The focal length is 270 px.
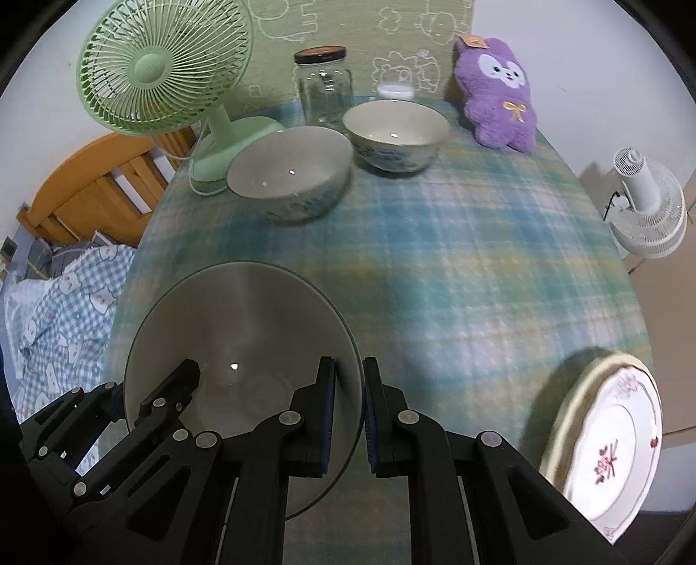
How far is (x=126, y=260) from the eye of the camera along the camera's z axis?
589mm

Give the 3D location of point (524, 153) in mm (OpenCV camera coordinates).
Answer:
(297, -240, 325)

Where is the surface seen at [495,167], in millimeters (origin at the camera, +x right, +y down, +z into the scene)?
(214, -186, 307)

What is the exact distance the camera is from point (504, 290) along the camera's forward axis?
0.226 metres

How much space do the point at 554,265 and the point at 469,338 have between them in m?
0.149

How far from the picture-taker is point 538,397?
0.178 m

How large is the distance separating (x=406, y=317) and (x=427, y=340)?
1.05 inches

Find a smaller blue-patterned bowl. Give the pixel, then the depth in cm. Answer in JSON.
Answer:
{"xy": [396, 133], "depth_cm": 29.2}

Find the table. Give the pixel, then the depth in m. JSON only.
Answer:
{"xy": [457, 244], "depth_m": 0.252}

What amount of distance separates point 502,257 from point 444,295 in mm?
85

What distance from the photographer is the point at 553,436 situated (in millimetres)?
133

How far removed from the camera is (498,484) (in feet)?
0.152

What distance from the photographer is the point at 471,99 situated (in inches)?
11.85

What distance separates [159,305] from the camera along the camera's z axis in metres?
0.116

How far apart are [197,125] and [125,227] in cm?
44.7

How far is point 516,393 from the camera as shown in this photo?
0.183 m

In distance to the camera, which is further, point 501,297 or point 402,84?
point 402,84

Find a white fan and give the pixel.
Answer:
(648, 204)

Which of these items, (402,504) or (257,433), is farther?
(402,504)

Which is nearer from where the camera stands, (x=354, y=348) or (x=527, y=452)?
(x=354, y=348)
